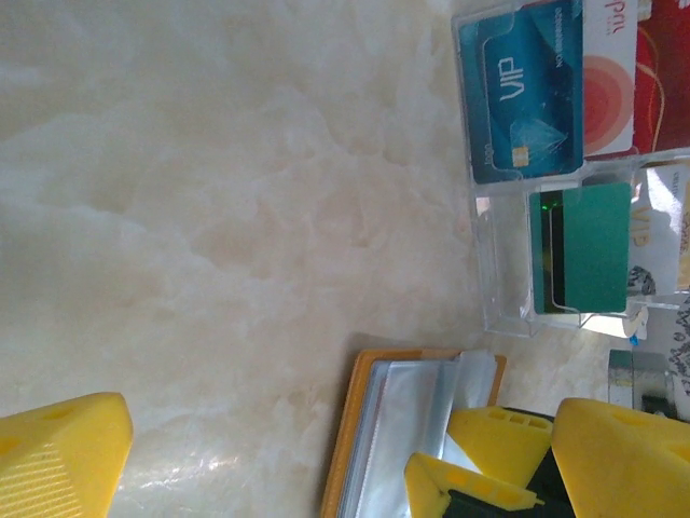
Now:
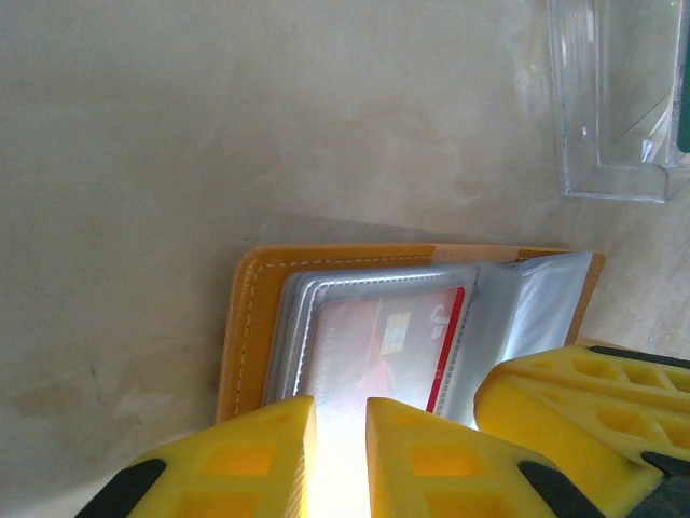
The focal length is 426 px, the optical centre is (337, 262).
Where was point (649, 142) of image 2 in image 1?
[523, 308]
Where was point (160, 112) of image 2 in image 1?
[352, 290]
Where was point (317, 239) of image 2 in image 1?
[387, 341]
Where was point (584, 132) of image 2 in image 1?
[493, 299]
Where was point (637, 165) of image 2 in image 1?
[517, 318]
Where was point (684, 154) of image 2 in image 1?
[537, 315]
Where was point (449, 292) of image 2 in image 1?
[435, 373]
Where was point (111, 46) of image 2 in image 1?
[345, 269]
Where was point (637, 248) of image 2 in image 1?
[526, 365]
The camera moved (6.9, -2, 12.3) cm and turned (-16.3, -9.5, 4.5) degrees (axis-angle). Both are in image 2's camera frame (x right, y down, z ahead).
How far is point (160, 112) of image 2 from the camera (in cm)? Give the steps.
In image 1: (352, 290)
Lens distortion: small
Corrected for the turn = (352, 290) rotated by (16.3, 9.5, -4.5) degrees = (423, 162)
Disparity in x = 423 - 160 = 263 px
Pixels from centre = 423 - 337 = 86 px
Depth = (focal length * move right - pixels from centre * move ahead) / disparity = (426 * 6.9 - 86 * 12.3) / 263 = (2939.4 - 1057.8) / 263 = 1881.6 / 263 = 7.2 cm
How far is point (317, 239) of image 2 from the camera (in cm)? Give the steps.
In image 1: (387, 341)
Lens distortion: small
Corrected for the turn = (387, 341) rotated by (16.3, 9.5, -4.5) degrees = (462, 212)
Disparity in x = 462 - 317 = 145 px
Pixels from centre = 462 - 337 = 125 px
Depth = (focal length * move right - pixels from centre * move ahead) / disparity = (426 * 6.9 - 125 * 12.3) / 145 = (2939.4 - 1537.5) / 145 = 1401.9 / 145 = 9.7 cm
